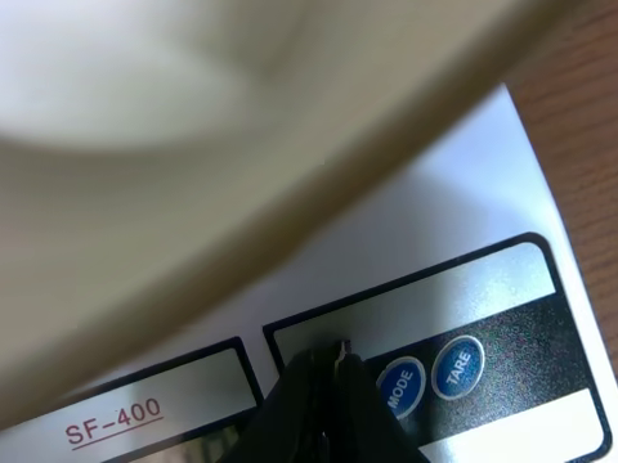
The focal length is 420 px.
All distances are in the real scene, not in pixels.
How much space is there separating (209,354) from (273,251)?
0.089 feet

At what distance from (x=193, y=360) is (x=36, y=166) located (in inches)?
2.62

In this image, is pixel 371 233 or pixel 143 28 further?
pixel 143 28

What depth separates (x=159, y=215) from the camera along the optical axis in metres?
0.106

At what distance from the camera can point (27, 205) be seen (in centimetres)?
11.0

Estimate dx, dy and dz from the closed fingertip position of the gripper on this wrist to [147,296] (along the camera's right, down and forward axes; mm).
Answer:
(-42, -18, 7)

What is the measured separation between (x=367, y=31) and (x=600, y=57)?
6.9 centimetres

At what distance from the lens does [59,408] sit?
0.096 metres

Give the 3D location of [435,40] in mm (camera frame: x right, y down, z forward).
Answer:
(34, -51, 109)

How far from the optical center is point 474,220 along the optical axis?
0.305 feet

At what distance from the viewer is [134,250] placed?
4.12 inches

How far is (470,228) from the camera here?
93 millimetres

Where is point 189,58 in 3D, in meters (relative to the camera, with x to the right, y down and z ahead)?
(-0.032, -0.047, 0.114)

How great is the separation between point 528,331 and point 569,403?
0.064 ft

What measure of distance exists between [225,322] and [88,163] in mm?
56

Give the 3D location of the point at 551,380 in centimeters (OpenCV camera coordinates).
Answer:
(5.5, 3.4, 9.2)

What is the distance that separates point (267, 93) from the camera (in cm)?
10.9

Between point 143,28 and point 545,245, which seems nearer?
point 545,245

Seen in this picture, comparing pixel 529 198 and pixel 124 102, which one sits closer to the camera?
pixel 529 198

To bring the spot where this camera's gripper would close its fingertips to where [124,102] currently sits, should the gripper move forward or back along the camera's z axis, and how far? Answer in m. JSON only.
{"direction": "forward", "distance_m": 0.018}

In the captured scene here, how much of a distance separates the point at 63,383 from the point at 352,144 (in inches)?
3.45

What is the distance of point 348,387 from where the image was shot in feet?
0.249

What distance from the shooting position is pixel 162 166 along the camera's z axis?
108mm

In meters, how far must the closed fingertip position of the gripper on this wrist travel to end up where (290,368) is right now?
0.014

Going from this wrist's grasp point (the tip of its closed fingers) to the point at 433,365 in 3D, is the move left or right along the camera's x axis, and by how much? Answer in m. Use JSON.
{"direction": "right", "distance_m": 0.025}
